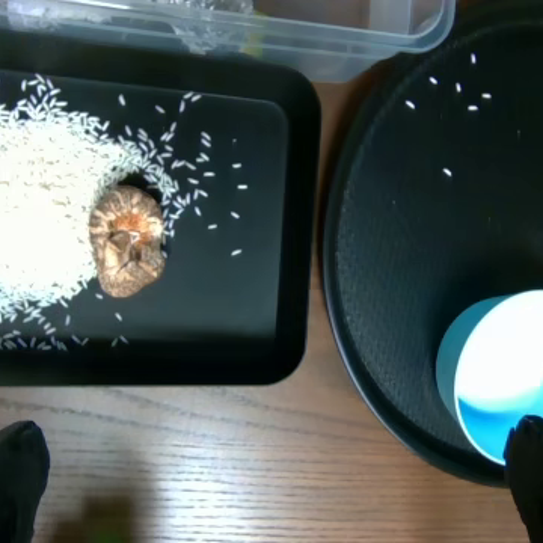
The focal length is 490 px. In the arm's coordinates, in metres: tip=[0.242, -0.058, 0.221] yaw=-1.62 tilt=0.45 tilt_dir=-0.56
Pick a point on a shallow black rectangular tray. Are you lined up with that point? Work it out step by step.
Shallow black rectangular tray: pixel (216, 323)
Where the gripper would land: (194, 299)
Error right in the image ≈ 0.014 m
Error up in the image ≈ -0.015 m
Image right, in the arm's axes = (cos(yaw), sin(yaw)) = (cos(-1.62), sin(-1.62)) = (-0.049, -0.999)
Image up, in the arm's axes = (-sin(yaw), cos(yaw)) = (0.999, -0.049)
Move = error right × image right + error up × image up = 0.014 × (-0.049, -0.999) + (-0.015) × (0.999, -0.049) = (-0.016, -0.013) m
Target = tip + move = (0.242, -0.058) + (-0.016, -0.013) = (0.226, -0.071) m
Length of the move = √((-0.016)² + (-0.013)²) = 0.021 m
Lined up (within 0.02 m)? 0.021 ≥ 0.02, so no
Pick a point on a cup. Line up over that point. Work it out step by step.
Cup: pixel (524, 355)
Where the gripper would land: (194, 299)
Error right in the image ≈ 0.239 m
Error up in the image ≈ -0.043 m
Image right, in the arm's axes = (cos(yaw), sin(yaw)) = (cos(-1.62), sin(-1.62)) = (-0.049, -0.999)
Image up, in the arm's axes = (-sin(yaw), cos(yaw)) = (0.999, -0.049)
Move = error right × image right + error up × image up = 0.239 × (-0.049, -0.999) + (-0.043) × (0.999, -0.049) = (-0.055, -0.237) m
Target = tip + move = (0.242, -0.058) + (-0.055, -0.237) = (0.187, -0.295) m
Length of the move = √((-0.055)² + (-0.237)²) = 0.243 m
Lined up before the move (within 0.02 m)? 0.243 ≥ 0.02, so no
